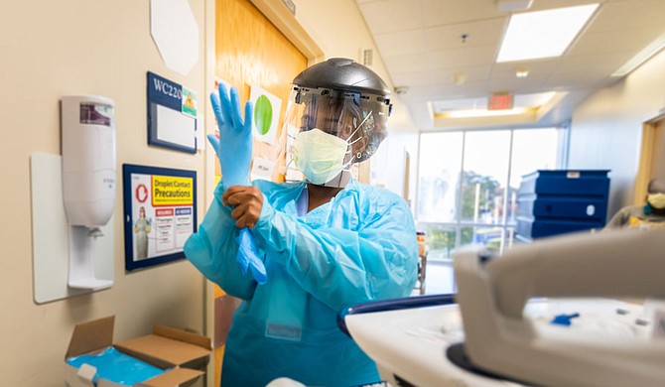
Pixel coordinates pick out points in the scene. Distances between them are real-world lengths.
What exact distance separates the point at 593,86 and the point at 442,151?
2720 mm

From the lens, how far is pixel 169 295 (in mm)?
838

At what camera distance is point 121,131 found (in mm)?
679

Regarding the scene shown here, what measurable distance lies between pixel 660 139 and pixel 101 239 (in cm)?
408

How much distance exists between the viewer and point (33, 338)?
54cm

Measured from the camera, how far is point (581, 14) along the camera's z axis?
222cm

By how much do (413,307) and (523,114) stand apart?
592cm

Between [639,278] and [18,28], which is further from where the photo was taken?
[18,28]

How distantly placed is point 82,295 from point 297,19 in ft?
4.24

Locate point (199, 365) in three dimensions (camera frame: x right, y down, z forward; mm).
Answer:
(-283, 365, 648)

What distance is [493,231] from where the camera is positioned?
5.88 metres

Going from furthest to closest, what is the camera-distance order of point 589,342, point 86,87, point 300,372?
point 300,372 → point 86,87 → point 589,342

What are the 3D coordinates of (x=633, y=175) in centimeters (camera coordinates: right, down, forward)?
(302, -18, 306)

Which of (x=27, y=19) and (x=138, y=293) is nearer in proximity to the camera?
(x=27, y=19)

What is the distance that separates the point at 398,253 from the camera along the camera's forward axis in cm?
72

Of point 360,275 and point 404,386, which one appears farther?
point 360,275

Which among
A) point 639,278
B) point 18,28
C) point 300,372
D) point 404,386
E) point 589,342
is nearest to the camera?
point 639,278

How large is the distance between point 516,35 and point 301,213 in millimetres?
2719

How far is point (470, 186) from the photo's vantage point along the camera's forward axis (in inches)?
235

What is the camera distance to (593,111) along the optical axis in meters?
4.02

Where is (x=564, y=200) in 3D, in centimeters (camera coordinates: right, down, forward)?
(270, 9, 356)

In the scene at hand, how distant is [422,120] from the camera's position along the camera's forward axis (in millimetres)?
5445

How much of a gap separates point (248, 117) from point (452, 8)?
2.13 metres
